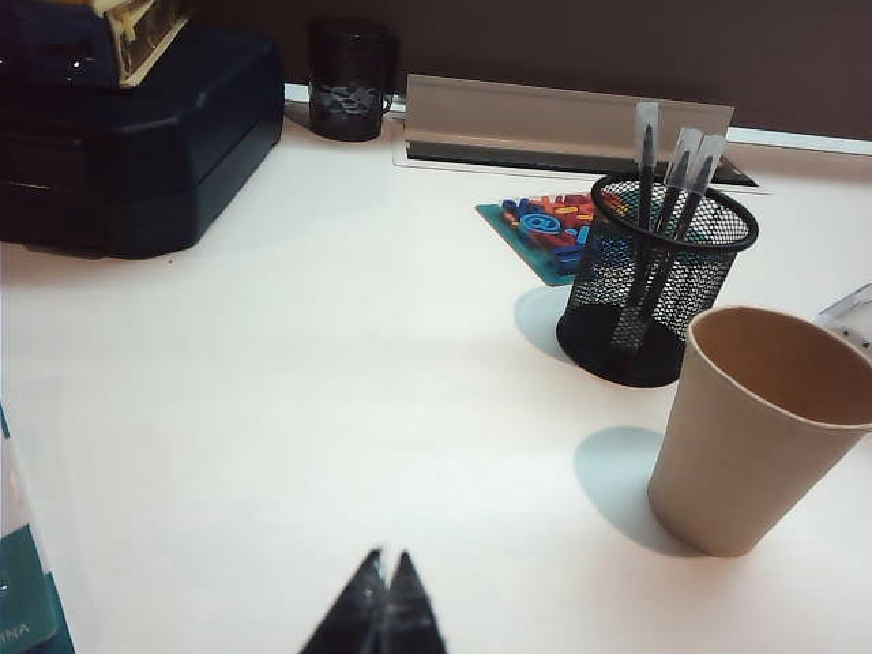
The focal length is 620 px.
Out of the paper cup and the pen container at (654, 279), which is closer to the end effector?
=> the paper cup
